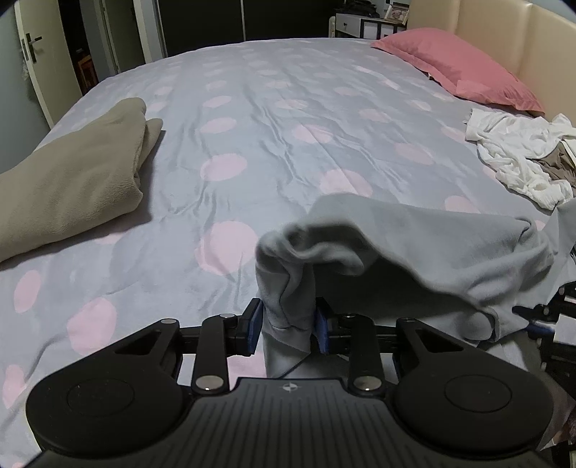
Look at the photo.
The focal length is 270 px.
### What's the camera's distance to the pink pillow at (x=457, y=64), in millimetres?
about 703 mm

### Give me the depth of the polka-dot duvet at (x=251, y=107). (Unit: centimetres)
about 52.5 cm

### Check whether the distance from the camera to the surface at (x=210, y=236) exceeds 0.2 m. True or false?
true

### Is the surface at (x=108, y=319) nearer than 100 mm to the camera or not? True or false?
false

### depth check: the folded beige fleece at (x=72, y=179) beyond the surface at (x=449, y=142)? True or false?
false

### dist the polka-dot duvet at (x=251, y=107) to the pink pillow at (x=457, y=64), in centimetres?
about 82.0 cm

